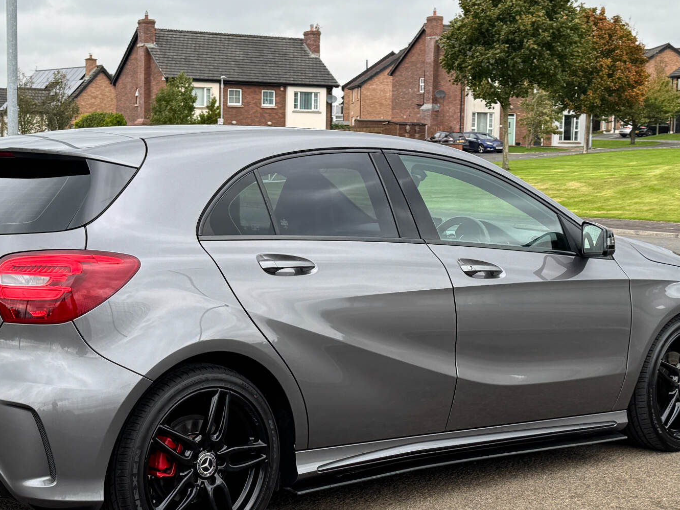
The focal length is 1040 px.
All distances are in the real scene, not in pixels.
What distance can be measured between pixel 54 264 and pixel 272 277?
0.85 meters

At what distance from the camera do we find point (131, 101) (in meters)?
75.0

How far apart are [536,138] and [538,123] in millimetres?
5187

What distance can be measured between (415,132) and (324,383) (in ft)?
245

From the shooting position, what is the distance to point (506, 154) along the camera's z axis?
151ft

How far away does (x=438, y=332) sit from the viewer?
440 centimetres

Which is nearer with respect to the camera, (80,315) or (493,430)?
(80,315)

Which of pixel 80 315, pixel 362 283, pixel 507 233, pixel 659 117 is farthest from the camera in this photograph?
pixel 659 117

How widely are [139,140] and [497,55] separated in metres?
42.6

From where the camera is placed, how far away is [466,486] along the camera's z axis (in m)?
4.82

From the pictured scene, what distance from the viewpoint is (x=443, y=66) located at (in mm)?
47980

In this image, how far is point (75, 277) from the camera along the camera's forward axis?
11.4ft

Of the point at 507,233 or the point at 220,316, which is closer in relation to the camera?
the point at 220,316

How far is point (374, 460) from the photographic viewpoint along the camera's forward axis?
167 inches

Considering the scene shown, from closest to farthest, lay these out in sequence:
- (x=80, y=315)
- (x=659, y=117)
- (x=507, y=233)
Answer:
1. (x=80, y=315)
2. (x=507, y=233)
3. (x=659, y=117)

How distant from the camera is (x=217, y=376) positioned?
12.3ft

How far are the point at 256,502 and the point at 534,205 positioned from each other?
2039 millimetres

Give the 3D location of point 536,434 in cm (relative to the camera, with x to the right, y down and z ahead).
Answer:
(91, 83, 485)

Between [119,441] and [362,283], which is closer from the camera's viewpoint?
[119,441]

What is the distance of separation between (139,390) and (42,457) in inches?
15.4

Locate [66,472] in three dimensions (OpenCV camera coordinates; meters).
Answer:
(-0.92, 0.73, 3.45)

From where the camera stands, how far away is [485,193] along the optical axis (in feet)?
16.3

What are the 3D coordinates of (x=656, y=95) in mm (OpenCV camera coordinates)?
(24274, -12251, 80892)
